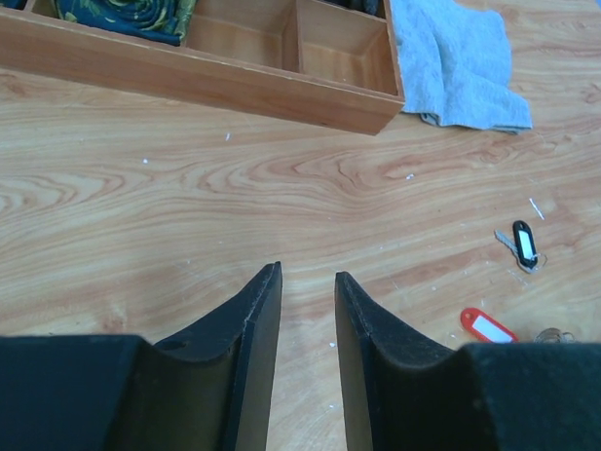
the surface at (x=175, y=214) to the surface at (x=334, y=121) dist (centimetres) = 15.4
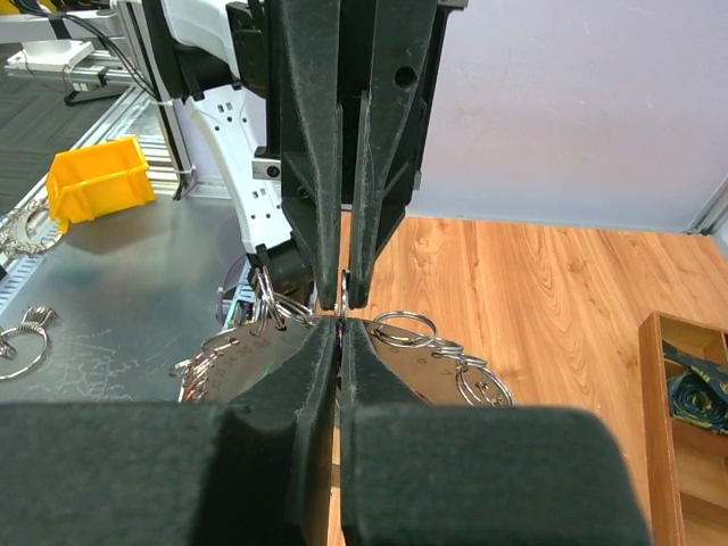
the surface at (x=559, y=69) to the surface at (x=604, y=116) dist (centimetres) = 12.2
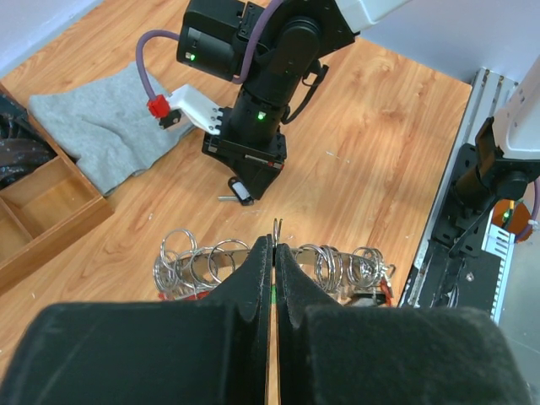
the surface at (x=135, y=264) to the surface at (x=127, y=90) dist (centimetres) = 28.1
